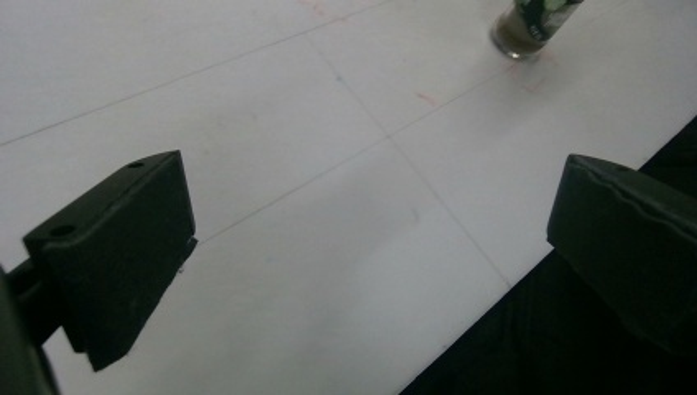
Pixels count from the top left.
The spot at pixel (x=613, y=135) and the spot at pixel (x=472, y=338) differ in depth, and the closer of them is the spot at pixel (x=472, y=338).
Between the spot at pixel (x=276, y=241) and the spot at pixel (x=342, y=139), the greater distance from the camera belongs to the spot at pixel (x=342, y=139).
The estimated depth of the spot at pixel (x=446, y=234) from the camera is 19 centimeters.
From the lens, the spot at pixel (x=306, y=60) is about 22 centimeters away.
The estimated depth of the spot at pixel (x=43, y=162) from the camera is 17 centimeters.
distance from the spot at pixel (x=472, y=338) to the spot at pixel (x=276, y=241) is roughly 11 centimeters
